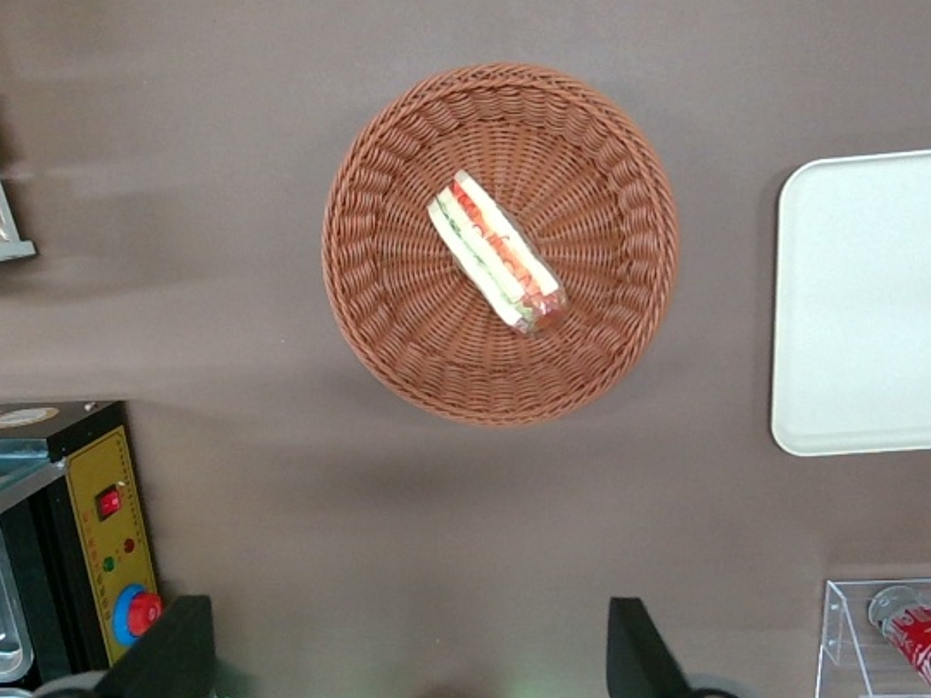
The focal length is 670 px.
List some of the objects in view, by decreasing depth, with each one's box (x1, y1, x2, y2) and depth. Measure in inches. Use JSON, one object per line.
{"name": "brown wicker basket", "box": [323, 64, 677, 425], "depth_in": 22.4}
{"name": "wrapped sandwich", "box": [428, 171, 567, 333], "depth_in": 19.4}

